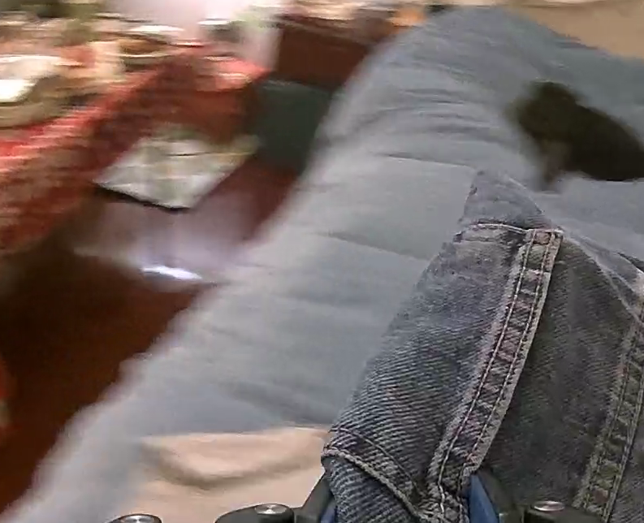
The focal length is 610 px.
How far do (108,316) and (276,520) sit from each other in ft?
4.537

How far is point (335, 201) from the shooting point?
85.5cm

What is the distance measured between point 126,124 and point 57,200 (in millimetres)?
249

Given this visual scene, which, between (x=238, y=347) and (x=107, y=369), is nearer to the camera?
(x=238, y=347)

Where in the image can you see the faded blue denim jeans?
(591,376)

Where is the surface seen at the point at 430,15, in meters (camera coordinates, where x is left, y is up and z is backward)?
(-0.275, 0.685, -1.557)

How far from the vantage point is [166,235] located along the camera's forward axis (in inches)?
64.80

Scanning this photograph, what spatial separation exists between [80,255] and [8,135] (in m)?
0.601

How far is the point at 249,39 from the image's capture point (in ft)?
6.607

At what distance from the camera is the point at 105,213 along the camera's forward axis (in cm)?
170.5

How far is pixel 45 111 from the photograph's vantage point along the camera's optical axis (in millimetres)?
1041

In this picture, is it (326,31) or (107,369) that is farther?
(326,31)

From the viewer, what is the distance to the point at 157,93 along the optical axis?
4.260 feet

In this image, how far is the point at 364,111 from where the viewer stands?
1.173 meters

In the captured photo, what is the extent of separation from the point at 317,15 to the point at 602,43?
865 mm

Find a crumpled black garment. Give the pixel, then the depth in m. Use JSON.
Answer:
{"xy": [583, 144], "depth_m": 1.128}

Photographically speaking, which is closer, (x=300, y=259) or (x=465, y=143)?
(x=300, y=259)

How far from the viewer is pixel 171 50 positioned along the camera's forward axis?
1.341 m

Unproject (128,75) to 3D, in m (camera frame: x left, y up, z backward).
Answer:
(0.428, 0.408, -1.233)
